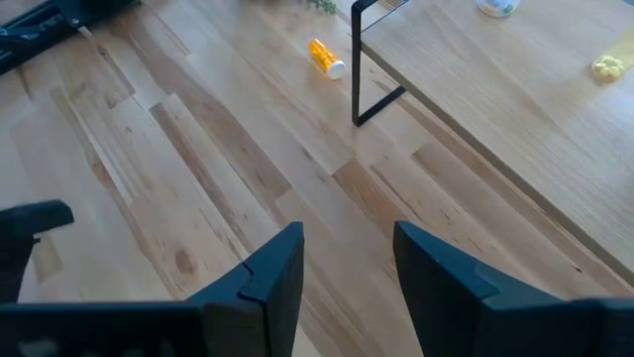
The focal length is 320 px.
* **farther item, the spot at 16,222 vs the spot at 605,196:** The spot at 16,222
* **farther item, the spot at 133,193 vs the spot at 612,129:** The spot at 133,193
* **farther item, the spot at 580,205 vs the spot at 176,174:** The spot at 176,174
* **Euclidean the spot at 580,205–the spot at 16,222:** 0.433 m
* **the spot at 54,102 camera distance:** 0.471 m
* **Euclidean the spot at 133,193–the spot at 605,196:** 0.476 m
